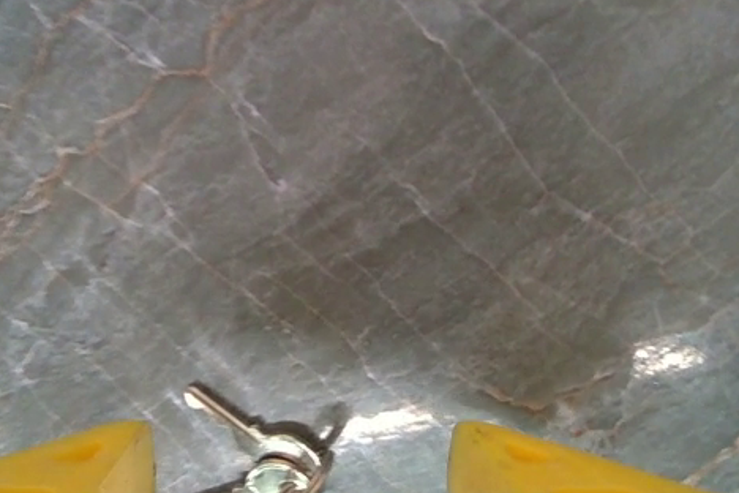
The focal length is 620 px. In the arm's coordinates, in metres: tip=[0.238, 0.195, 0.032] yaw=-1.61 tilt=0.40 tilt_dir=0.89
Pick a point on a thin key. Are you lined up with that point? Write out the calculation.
Thin key: at (201, 397)
Going straight down, the gripper lands at: (334, 393)
Error right in the image ≈ -0.026 m
Error up in the image ≈ -0.005 m
Image right, in the arm's axes = (cos(yaw), sin(yaw)) = (cos(-1.61), sin(-1.61)) = (-0.039, -0.999)
Image up, in the arm's axes = (-sin(yaw), cos(yaw)) = (0.999, -0.039)
Move = error right × image right + error up × image up = -0.026 × (-0.039, -0.999) + (-0.005) × (0.999, -0.039) = (-0.004, 0.026) m
Target = tip + move = (0.238, 0.195) + (-0.004, 0.026) = (0.234, 0.221) m
Length of the move = √((-0.004)² + 0.026²) = 0.026 m
Lined up (within 0.02 m)? 0.026 ≥ 0.02, so no
